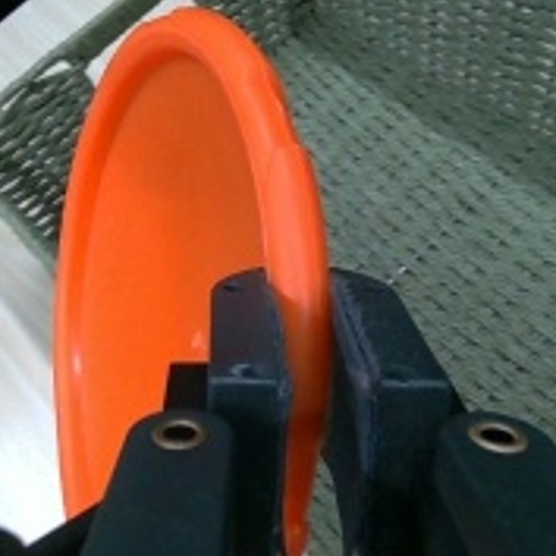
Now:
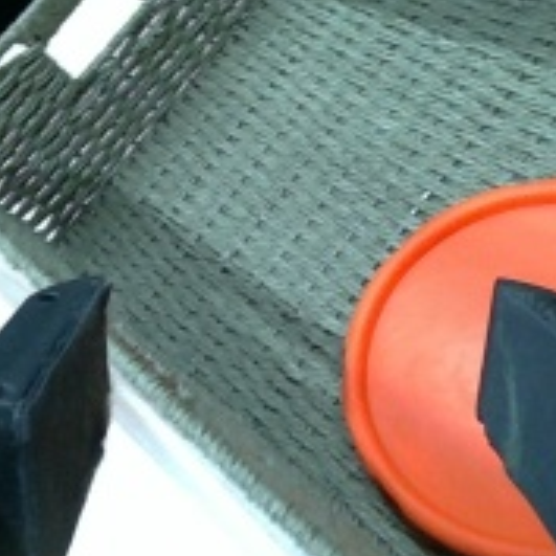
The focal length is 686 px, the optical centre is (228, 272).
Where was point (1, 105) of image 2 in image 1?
[35, 112]
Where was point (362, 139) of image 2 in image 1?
[352, 205]
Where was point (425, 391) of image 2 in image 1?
hidden
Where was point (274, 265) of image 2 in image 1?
hidden
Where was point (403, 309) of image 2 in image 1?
hidden
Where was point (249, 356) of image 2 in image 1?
hidden
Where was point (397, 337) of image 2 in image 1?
hidden
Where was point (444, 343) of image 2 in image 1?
hidden
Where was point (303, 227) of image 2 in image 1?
hidden
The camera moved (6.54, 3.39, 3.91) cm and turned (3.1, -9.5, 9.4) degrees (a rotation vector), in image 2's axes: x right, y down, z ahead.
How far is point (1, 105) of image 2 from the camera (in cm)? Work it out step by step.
Match in image 1: (35, 112)
Lens distortion: small
Without the rotation = (35, 112) rotated by (-3.1, 9.5, -9.4) degrees = (135, 178)
Parallax in x = 135 - 1 = 134 px
Pixels from centre = 135 - 228 = -93 px
Depth = (focal length * move right - pixels from centre * move ahead) / parallax = (686 * 6.54 - (-93) * 3.91) / 134 = (4486.44 - (-363.63)) / 134 = 4850.07 / 134 = 36.2 cm
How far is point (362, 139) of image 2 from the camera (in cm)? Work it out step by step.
Match in image 1: (352, 205)
Lens distortion: small
Without the rotation = (352, 205) rotated by (-3.1, 9.5, -9.4) degrees = (463, 210)
Parallax in x = 463 - 362 = 101 px
Pixels from centre = 463 - 228 = 235 px
Depth = (focal length * move right - pixels from centre * move ahead) / parallax = (686 * 6.54 - 235 * 3.91) / 101 = (4486.44 - 918.85) / 101 = 3567.59 / 101 = 35.3 cm
